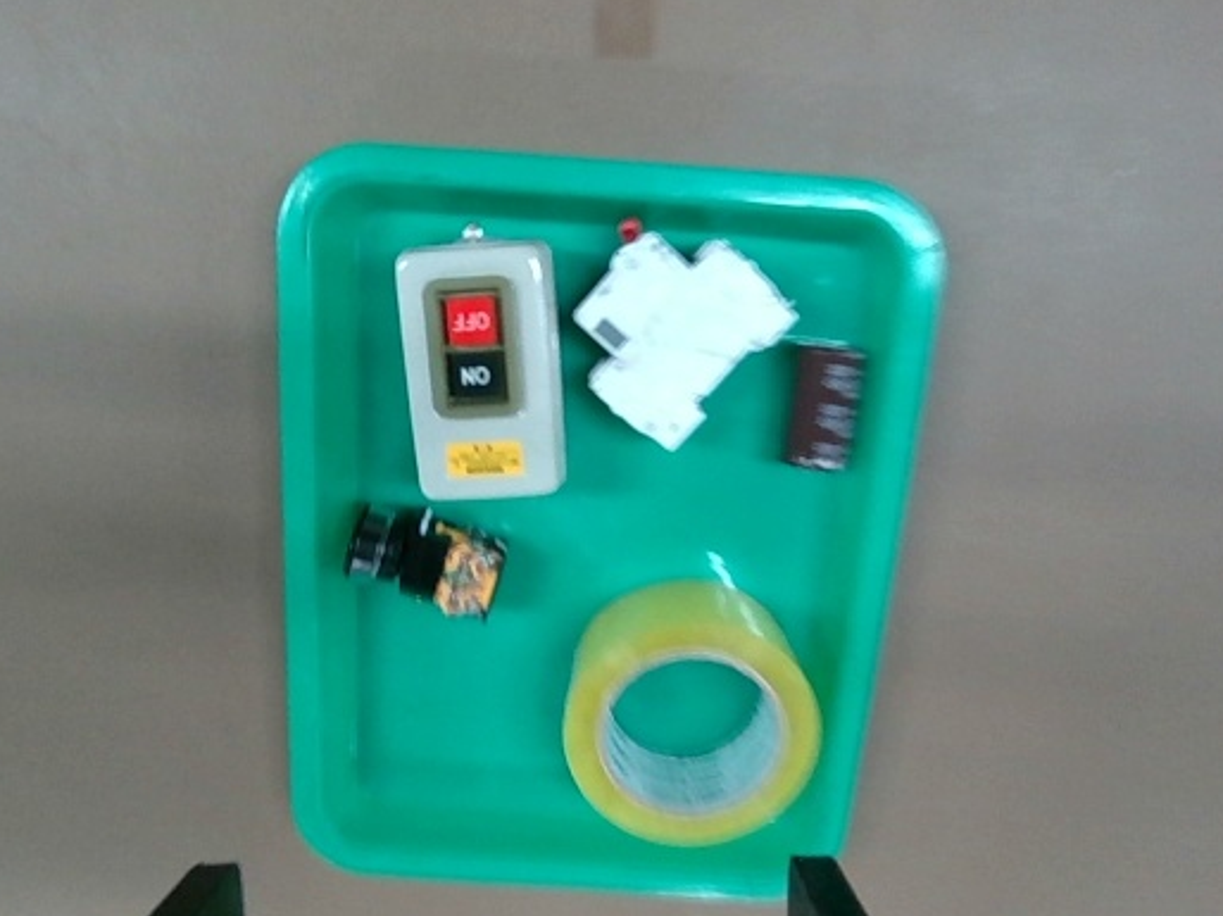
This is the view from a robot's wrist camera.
[request] Which of the yellow tape roll or the green tray at 424,719 would be the wrong answer to 'which is bigger in real life?'
[reply] the yellow tape roll
[request] If the yellow tape roll rested centered on top of the green tray at 424,719, would it hide the green tray at 424,719 from a camera looking straight down?
[reply] no
[request] In which direction, right or left, would the green tray at 424,719 travel across the frame if it were taken away from the middle?
[reply] left
